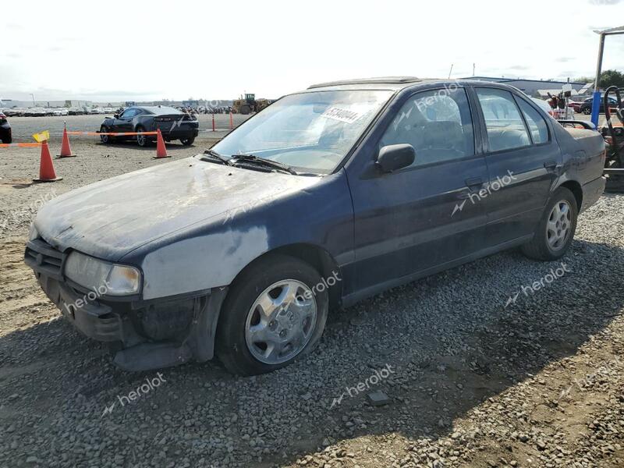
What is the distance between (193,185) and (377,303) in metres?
1.70

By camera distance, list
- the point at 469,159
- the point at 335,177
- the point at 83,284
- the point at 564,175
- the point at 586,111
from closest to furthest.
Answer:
the point at 83,284 < the point at 335,177 < the point at 469,159 < the point at 564,175 < the point at 586,111

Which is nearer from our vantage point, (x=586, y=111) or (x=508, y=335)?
(x=508, y=335)

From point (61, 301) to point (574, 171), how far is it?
4505 mm

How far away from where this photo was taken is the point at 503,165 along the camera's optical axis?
399 cm

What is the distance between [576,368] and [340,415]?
60.7 inches

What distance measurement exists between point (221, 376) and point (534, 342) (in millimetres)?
2087

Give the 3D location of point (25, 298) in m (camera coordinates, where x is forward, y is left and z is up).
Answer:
(3.95, 2.31, -0.52)

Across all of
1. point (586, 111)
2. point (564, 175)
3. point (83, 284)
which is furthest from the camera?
point (586, 111)

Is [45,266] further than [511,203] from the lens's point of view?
No

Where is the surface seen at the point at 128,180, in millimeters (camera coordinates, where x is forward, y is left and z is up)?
(3602, 1347, 392)

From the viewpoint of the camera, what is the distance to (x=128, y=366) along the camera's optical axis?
2.50 m

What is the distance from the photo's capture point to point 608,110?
26.6 feet

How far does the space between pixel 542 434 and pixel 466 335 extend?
1.02m

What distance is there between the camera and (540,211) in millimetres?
4477

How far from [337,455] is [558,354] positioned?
173 centimetres

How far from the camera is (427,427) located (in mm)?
2486

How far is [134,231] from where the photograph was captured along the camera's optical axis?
2.55 m

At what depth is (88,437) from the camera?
2385 millimetres

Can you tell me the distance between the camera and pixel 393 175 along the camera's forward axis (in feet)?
10.6

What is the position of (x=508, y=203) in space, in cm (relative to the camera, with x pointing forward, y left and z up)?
(407, -163, 25)

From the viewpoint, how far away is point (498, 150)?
13.1 feet

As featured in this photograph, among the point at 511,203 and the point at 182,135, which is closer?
the point at 511,203
